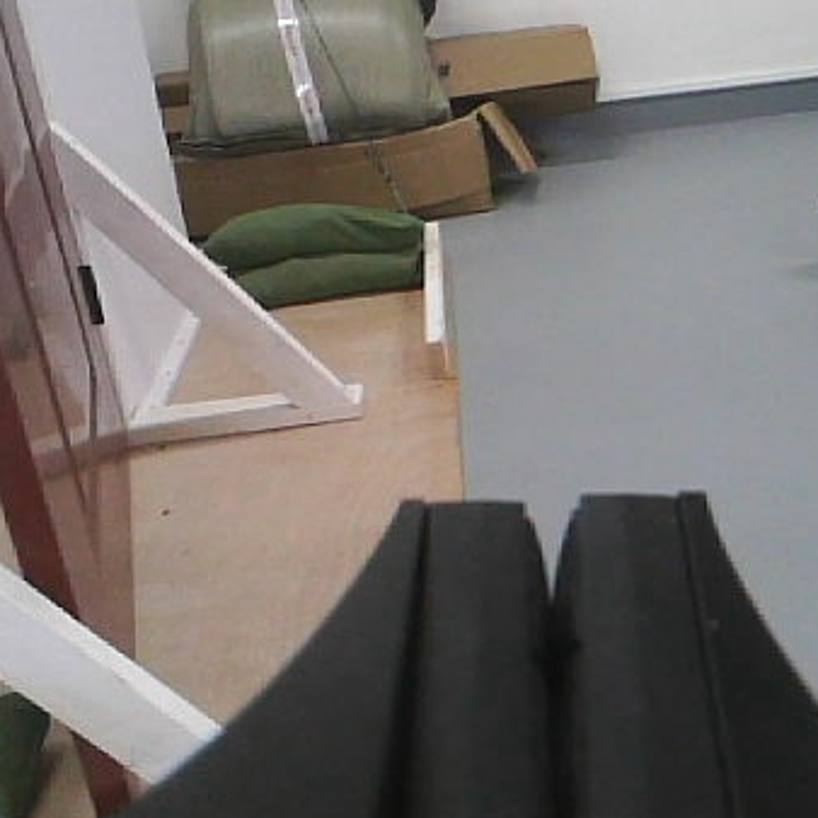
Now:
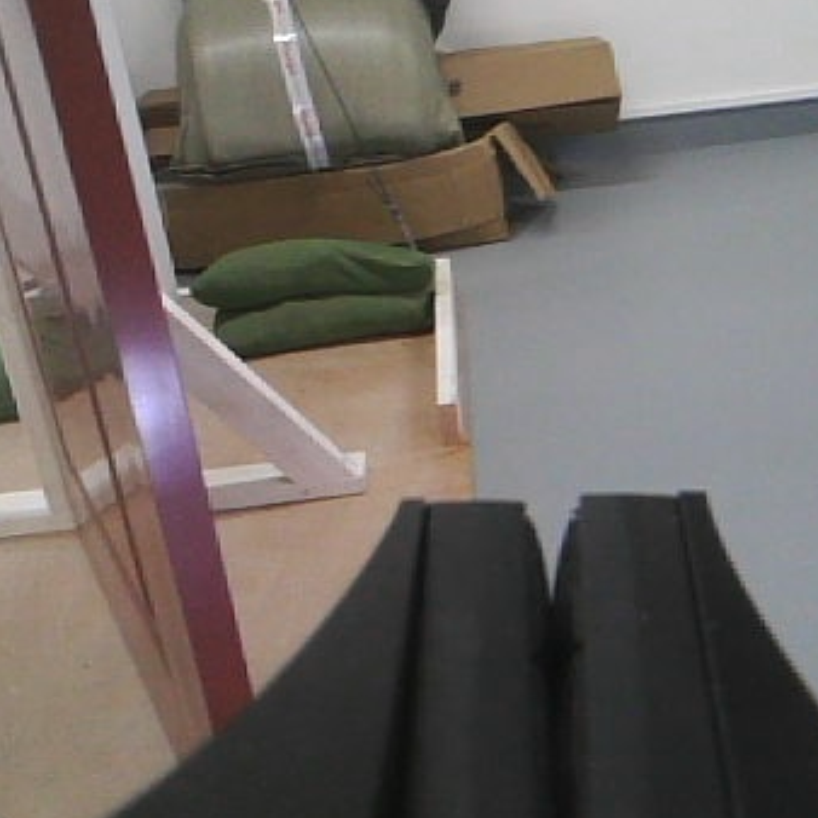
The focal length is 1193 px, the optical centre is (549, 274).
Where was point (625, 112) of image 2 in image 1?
[603, 94]
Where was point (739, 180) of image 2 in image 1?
[709, 156]
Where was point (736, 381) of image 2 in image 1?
[697, 326]
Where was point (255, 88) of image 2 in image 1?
[260, 69]
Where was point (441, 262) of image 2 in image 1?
[431, 225]
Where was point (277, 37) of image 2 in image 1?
[280, 22]
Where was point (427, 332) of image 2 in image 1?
[417, 287]
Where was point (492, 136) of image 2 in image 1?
[478, 114]
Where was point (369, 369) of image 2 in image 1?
[365, 319]
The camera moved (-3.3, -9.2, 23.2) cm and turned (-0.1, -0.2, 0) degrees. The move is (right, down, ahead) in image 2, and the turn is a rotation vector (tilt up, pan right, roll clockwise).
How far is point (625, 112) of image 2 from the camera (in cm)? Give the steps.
Same point in image 1: (603, 94)
Lens distortion: small
Without the rotation = (603, 94) rotated by (0.1, 0.2, 0) degrees = (607, 92)
Disparity in y = 92 - 112 = -20 px
Pixels from centre = 92 - 274 = -182 px
Depth = (focal length · move down - pixels from centre · move ahead) / disparity = (1193 · (-9.2) - (-182) · 23.2) / (-20) = (-10975.6 - (-4222.4)) / (-20) = -6753.2 / (-20) = 337.7 cm
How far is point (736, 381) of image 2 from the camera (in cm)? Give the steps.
Same point in image 1: (697, 326)
Lens distortion: small
Without the rotation = (697, 326) rotated by (0.1, 0.2, 0) degrees = (701, 324)
Disparity in y = 324 - 381 = -57 px
Pixels from centre = 324 - 274 = 50 px
Depth = (focal length · move down - pixels from centre · move ahead) / disparity = (1193 · (-9.2) - 50 · 23.2) / (-57) = (-10975.6 - 1160) / (-57) = -12135.6 / (-57) = 212.9 cm
